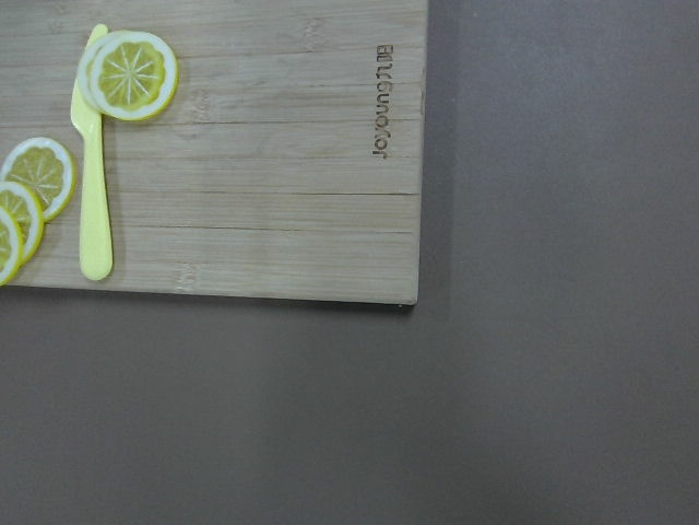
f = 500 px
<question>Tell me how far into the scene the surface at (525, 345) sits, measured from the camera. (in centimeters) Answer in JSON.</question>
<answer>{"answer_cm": 29.2}</answer>
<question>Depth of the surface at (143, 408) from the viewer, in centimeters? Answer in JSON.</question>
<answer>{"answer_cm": 33.3}</answer>
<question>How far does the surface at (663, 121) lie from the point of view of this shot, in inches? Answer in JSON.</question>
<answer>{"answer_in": 11.3}</answer>
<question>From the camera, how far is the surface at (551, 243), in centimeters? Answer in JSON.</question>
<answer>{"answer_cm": 29.4}</answer>
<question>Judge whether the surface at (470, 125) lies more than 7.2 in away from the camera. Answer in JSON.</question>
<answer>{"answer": true}</answer>
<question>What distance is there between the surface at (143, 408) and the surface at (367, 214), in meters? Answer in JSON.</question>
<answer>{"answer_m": 0.195}</answer>
